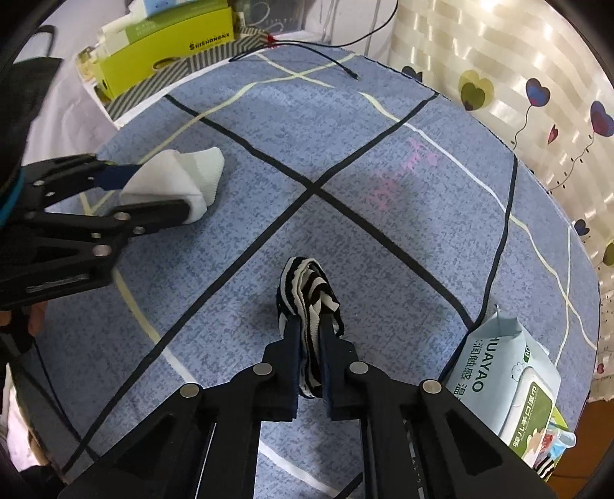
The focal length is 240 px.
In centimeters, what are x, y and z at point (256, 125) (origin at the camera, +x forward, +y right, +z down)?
(20.0, -4.9, -13.2)

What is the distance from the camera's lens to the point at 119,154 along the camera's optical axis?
0.187 meters

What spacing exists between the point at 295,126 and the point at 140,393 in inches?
10.26

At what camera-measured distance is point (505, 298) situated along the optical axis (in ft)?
0.512

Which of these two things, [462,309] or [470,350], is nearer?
[470,350]

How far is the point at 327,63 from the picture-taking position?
0.268 m

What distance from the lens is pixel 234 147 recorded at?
189 mm

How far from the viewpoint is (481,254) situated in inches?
6.62

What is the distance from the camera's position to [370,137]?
0.203m

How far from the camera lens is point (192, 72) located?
265mm

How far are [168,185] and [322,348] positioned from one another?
127mm

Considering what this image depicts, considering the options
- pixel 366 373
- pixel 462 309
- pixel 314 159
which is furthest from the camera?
pixel 314 159

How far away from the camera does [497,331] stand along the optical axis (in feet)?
0.373

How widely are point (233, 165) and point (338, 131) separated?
10.5 centimetres

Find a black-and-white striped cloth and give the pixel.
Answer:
(307, 291)

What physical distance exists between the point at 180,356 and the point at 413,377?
0.503ft

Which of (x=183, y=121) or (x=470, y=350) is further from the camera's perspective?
(x=183, y=121)

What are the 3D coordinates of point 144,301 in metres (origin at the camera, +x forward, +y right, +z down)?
(0.139, -0.117, 0.030)
